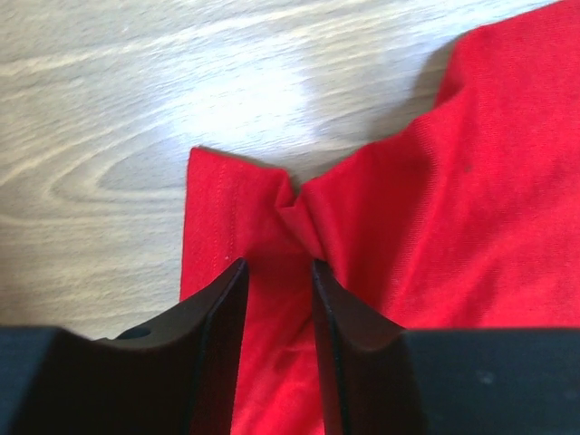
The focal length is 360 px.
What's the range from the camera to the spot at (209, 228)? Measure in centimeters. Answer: ~15.0cm
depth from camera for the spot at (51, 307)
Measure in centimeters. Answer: ~17.7cm
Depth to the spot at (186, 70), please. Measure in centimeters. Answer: ~13.2cm
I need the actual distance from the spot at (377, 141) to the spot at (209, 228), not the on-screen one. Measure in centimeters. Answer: ~7.6cm
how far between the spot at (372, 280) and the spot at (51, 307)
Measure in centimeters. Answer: ~15.9cm
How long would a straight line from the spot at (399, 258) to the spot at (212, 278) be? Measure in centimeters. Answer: ~8.0cm
